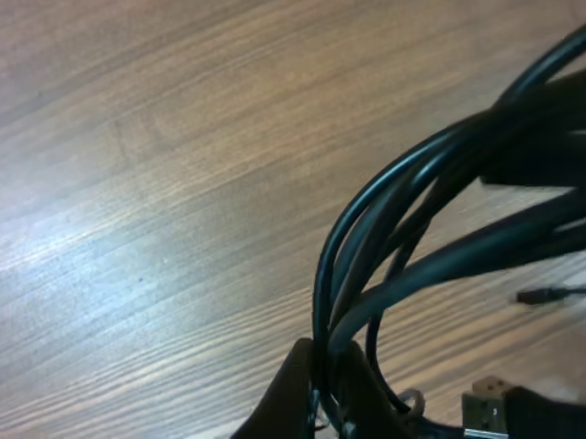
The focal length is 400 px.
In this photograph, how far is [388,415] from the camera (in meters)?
0.059

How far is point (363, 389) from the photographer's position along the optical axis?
0.067 m

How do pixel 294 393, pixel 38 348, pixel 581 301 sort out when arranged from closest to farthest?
pixel 294 393
pixel 581 301
pixel 38 348

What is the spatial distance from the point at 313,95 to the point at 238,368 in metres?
0.277

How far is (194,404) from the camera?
38.5cm

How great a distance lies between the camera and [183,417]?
0.386 meters

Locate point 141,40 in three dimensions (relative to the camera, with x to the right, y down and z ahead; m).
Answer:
(-0.153, -0.181, 0.415)

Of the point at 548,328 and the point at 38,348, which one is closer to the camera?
the point at 548,328

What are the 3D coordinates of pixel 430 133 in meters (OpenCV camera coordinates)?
(0.137, -0.086, 0.385)

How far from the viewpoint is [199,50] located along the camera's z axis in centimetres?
40.9

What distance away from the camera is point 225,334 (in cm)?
38.7

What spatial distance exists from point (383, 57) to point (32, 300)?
42.0 centimetres

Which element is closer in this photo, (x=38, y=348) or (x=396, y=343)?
(x=396, y=343)

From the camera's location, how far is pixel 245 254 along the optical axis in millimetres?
391

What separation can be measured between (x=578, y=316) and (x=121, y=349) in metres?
0.445

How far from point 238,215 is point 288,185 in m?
0.057

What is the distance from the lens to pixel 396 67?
39.2 centimetres

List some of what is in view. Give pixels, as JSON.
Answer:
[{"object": "silvery plug", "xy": [490, 403]}, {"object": "cables", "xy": [464, 194]}]
